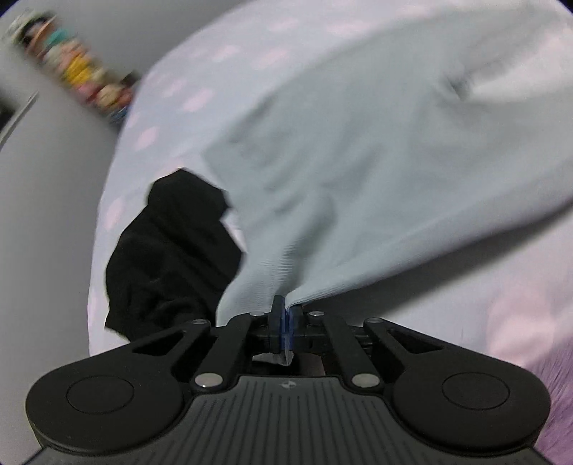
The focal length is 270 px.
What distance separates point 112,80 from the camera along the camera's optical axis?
1.31 metres

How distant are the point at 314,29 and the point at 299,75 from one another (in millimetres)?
172

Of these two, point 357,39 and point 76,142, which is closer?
point 357,39

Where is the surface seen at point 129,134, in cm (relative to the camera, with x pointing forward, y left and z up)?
(55.2, 40.4, 26.9)

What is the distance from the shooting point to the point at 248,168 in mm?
294

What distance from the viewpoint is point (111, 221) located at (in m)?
0.42

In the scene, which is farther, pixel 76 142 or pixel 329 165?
pixel 76 142

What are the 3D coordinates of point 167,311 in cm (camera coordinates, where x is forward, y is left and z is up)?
(24.6, 12.4, -7.3)

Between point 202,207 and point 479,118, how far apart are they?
1.038 feet

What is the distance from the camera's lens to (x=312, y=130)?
0.27 meters

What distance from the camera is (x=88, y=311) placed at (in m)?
0.36

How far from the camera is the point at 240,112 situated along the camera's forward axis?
0.35m

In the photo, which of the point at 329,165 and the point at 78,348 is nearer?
the point at 329,165

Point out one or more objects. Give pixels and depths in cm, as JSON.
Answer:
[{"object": "black garment", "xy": [172, 250], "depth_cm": 27.2}, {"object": "pink-dotted sheet", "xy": [201, 96], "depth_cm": 43.7}]

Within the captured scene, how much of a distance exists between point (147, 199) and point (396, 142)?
1.066 feet

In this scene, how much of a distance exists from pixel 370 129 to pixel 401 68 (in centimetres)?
12.3

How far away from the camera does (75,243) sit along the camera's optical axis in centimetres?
103.5

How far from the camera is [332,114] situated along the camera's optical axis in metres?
0.27
